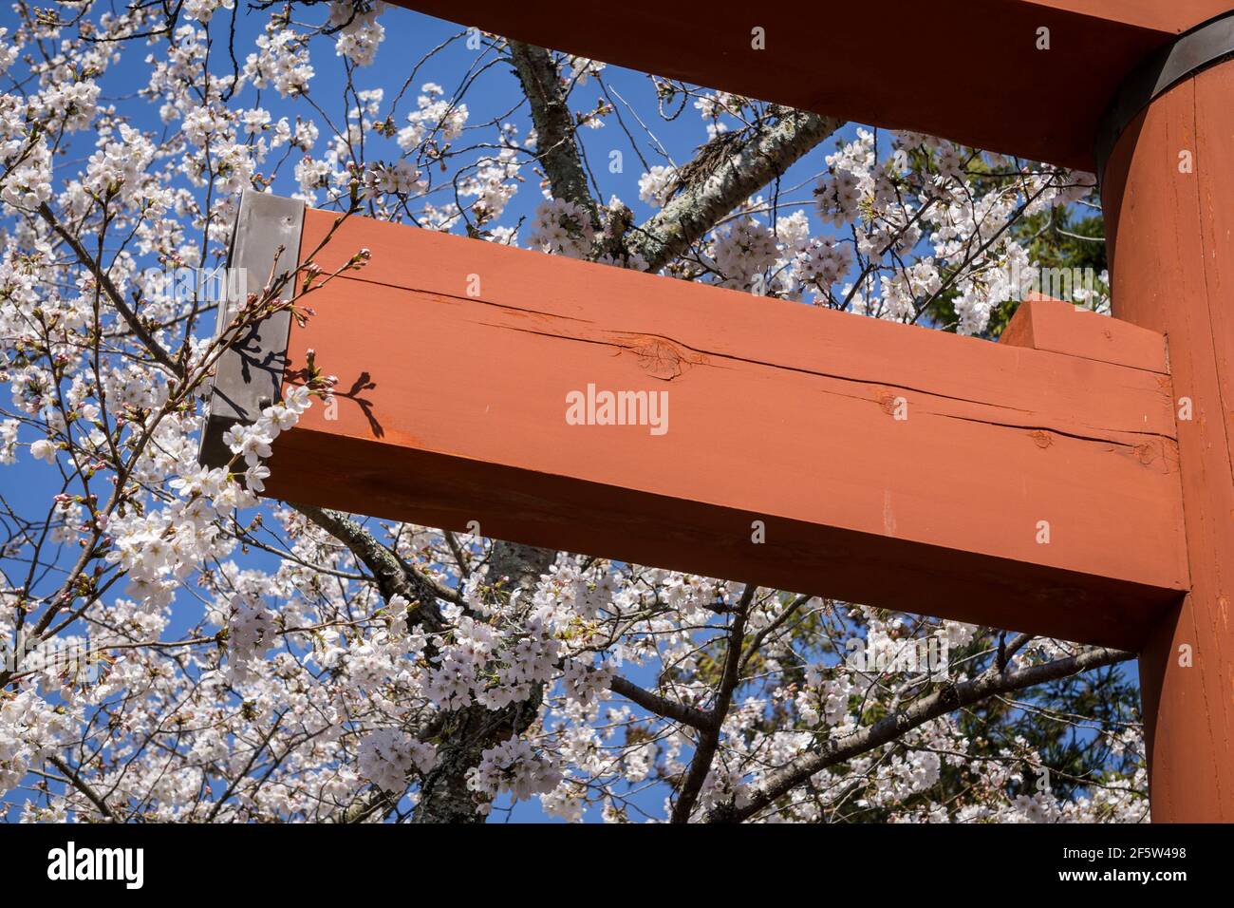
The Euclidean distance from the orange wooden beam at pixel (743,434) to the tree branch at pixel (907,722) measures 1.62 meters.
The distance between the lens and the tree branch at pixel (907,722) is 3.63 meters.
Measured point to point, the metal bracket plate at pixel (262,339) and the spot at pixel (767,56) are 0.84 meters apart.
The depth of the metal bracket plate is 2.12 meters.
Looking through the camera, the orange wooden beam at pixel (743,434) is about 2.18 meters away.
